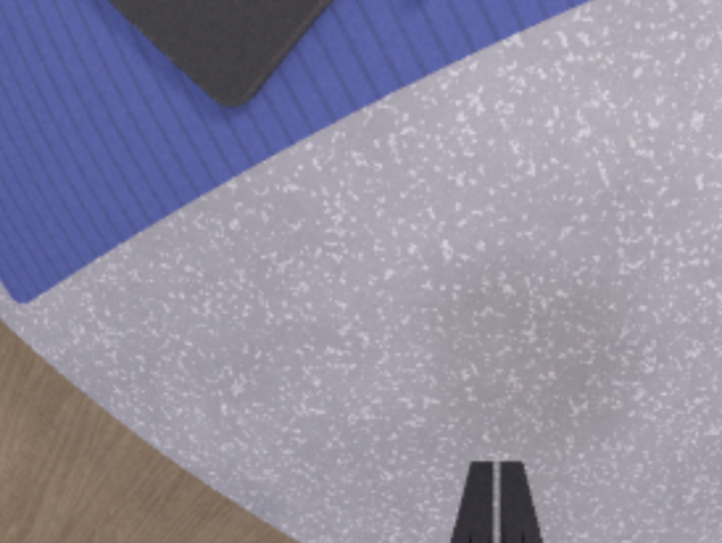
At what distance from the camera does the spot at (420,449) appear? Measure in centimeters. About 27.1 cm.
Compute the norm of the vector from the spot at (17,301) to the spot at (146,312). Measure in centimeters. About 7.7 cm.
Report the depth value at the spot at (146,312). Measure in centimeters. About 26.6 cm.
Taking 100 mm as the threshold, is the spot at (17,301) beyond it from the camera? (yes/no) Yes.
